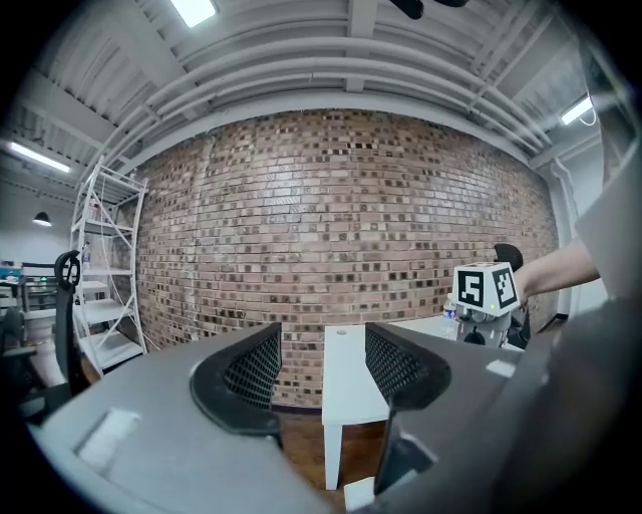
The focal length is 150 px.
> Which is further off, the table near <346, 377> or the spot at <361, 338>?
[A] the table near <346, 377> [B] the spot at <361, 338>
B
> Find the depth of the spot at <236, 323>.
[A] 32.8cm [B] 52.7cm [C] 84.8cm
C
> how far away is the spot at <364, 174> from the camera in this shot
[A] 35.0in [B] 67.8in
A
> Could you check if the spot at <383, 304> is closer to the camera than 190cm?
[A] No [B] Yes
B
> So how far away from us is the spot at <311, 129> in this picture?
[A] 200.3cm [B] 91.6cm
B
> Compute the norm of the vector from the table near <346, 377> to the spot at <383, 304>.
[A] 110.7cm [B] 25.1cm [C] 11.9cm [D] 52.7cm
D
